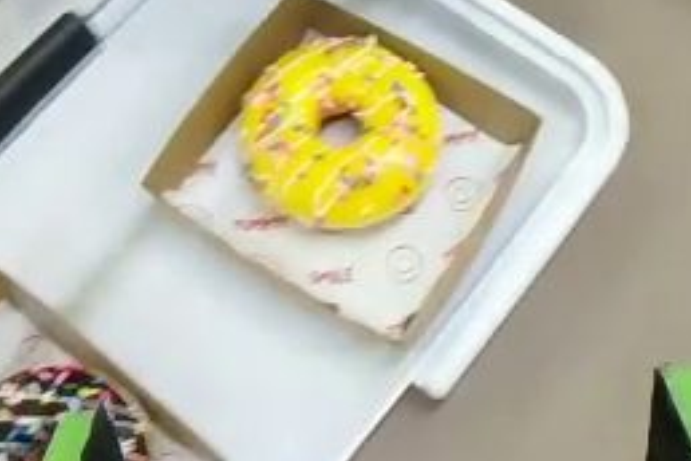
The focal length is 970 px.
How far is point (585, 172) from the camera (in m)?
0.44
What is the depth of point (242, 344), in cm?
43.1
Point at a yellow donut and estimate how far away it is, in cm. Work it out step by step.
Location: (330, 186)
Opposite edges: (242, 134), (437, 134)
Size in pixels = 437 - 242 = 195 px
True size ≈ 9.0 cm
Distance from the camera = focal length * true size / size in pixels = 970 * 9.0 / 195 = 44.8 cm
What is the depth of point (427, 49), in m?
0.49
